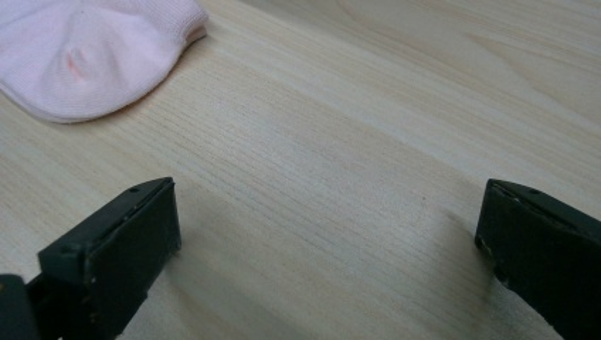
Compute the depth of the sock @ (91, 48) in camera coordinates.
13.6 cm
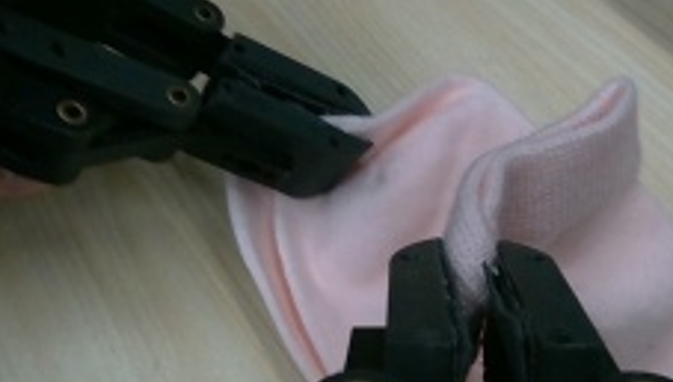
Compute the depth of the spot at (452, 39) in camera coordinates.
20.2 cm
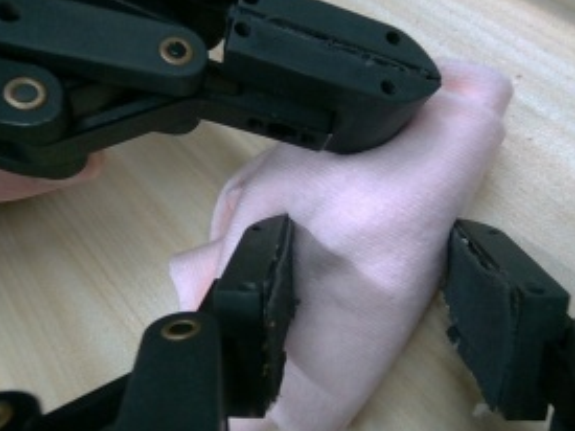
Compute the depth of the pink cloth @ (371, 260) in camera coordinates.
8.6 cm
